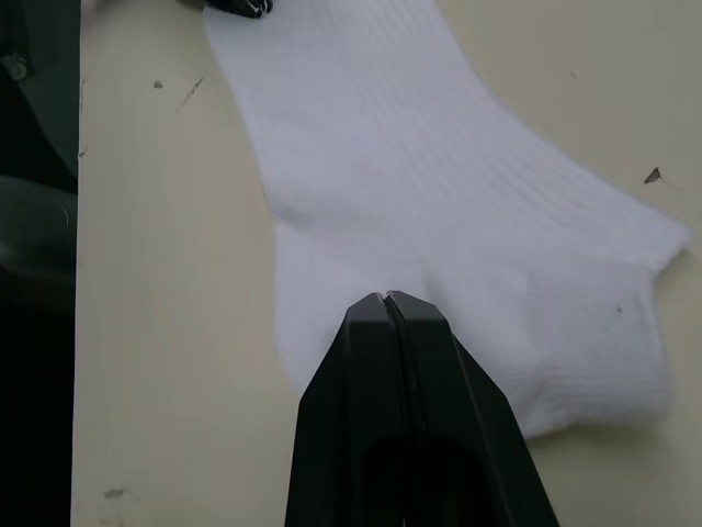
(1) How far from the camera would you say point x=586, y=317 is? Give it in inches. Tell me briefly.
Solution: Point x=586, y=317 sits 3.4 inches from the camera.
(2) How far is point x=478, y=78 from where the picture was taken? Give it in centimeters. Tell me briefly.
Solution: From the viewpoint of this photo, point x=478, y=78 is 14.7 centimeters away.
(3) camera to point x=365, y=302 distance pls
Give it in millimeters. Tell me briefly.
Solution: The camera is separated from point x=365, y=302 by 89 millimeters.
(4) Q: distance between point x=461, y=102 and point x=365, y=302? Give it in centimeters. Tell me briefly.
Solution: The actual distance between point x=461, y=102 and point x=365, y=302 is close to 8.7 centimeters.
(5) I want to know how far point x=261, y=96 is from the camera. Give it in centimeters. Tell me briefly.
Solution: From the viewpoint of this photo, point x=261, y=96 is 15.4 centimeters away.
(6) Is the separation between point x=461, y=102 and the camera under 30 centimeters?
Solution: yes
